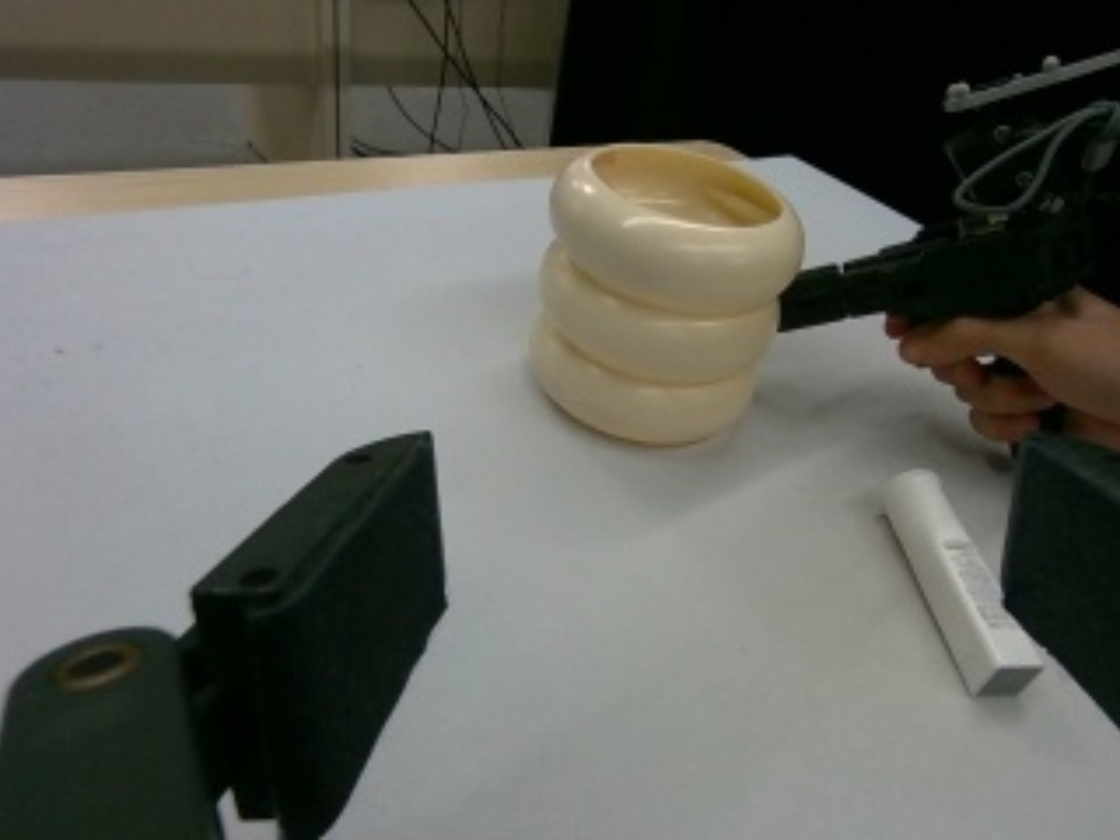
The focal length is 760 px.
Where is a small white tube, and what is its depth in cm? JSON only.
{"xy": [995, 656], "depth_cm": 24.7}
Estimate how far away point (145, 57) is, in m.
1.413
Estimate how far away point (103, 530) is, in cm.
23.2
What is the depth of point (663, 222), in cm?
26.9
